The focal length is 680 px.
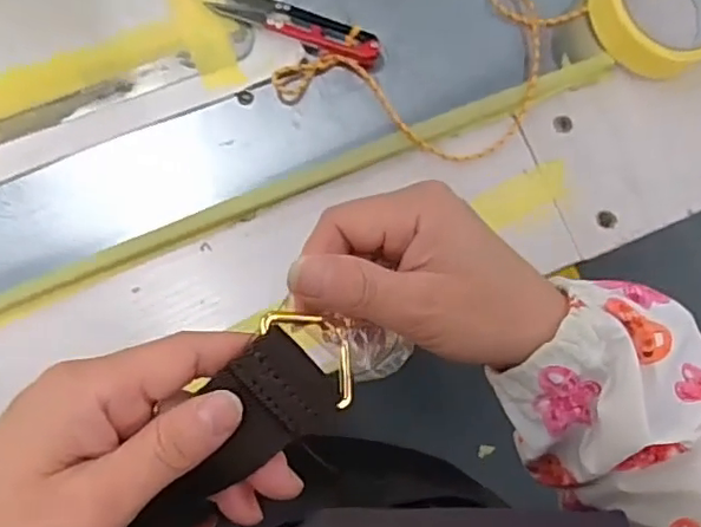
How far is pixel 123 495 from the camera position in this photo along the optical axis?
199 millimetres

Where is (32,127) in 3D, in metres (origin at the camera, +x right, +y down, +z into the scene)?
(-0.181, -0.076, 0.413)

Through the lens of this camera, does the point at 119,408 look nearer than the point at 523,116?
Yes

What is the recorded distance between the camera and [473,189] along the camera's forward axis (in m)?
0.433

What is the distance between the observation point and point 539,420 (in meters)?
0.258

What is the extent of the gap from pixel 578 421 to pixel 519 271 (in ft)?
0.203

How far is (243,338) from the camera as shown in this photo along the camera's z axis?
23.2 centimetres

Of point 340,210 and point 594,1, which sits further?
point 594,1

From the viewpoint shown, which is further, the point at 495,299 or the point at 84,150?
the point at 84,150

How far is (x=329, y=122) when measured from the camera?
42.8 cm

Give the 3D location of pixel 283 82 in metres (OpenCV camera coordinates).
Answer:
(-0.039, -0.107, 0.426)

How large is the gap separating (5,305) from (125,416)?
221mm

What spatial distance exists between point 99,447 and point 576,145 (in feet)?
1.162

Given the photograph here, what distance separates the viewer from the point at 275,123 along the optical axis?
0.425 m

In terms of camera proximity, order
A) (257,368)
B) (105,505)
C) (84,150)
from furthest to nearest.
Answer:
(84,150) > (257,368) > (105,505)

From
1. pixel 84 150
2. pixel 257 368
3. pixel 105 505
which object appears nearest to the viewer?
pixel 105 505

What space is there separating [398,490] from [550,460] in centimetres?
14.4

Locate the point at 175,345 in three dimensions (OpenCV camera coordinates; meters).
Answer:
(-0.056, 0.027, 0.222)

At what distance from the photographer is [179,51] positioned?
1.412 ft

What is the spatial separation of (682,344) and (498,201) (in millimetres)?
185

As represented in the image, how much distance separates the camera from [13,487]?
0.194m

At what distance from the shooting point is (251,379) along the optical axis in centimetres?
22.6

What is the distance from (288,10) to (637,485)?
13.22 inches
